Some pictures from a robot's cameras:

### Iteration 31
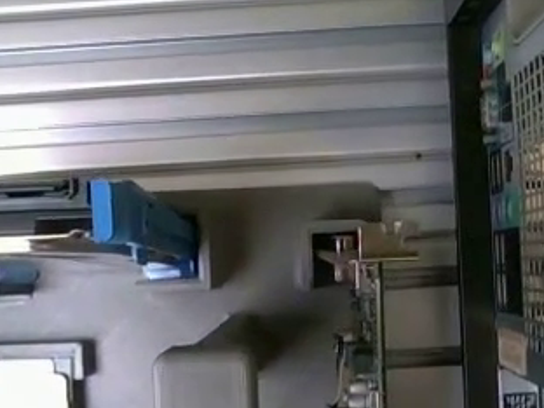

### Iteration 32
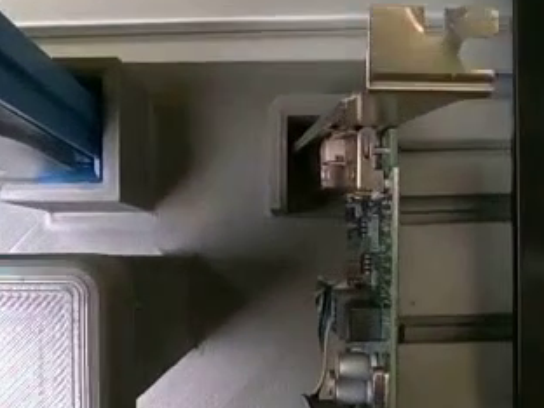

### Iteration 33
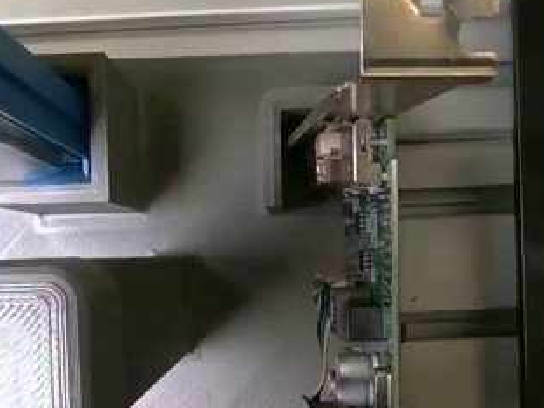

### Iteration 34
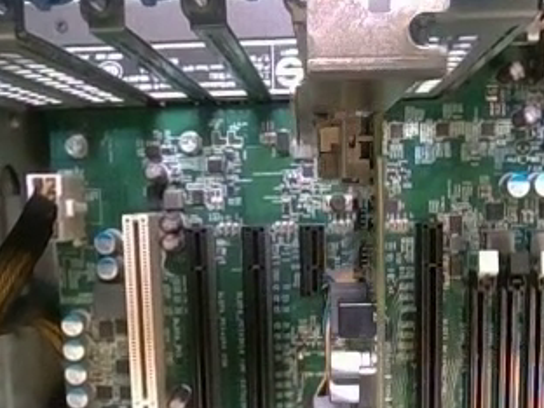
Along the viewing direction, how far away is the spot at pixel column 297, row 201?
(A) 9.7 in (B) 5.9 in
A
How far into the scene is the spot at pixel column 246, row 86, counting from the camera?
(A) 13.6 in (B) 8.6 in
B
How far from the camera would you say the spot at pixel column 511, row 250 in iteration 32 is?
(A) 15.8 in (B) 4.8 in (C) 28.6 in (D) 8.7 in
D
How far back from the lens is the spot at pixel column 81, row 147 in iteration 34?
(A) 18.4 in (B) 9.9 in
B
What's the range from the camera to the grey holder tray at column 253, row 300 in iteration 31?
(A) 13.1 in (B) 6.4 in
A
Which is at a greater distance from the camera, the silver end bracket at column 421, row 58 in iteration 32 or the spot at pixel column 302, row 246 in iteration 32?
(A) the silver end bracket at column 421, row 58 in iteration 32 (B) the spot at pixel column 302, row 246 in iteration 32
B
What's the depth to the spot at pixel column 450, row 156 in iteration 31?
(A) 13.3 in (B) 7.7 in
A
